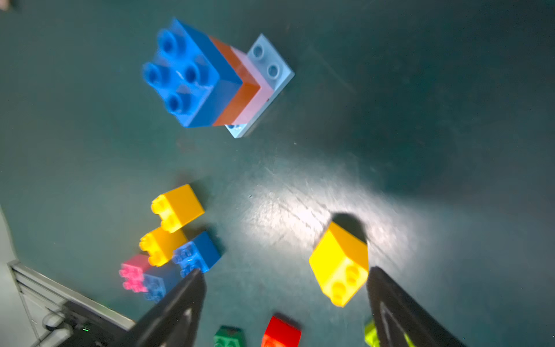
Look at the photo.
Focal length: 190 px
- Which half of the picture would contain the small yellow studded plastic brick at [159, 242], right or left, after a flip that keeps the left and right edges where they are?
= left
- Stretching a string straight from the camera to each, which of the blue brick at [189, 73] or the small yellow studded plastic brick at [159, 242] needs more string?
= the small yellow studded plastic brick
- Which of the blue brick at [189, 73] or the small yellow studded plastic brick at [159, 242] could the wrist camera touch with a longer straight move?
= the small yellow studded plastic brick
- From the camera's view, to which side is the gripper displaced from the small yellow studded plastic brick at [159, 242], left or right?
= right
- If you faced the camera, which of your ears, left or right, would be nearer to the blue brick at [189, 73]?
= right
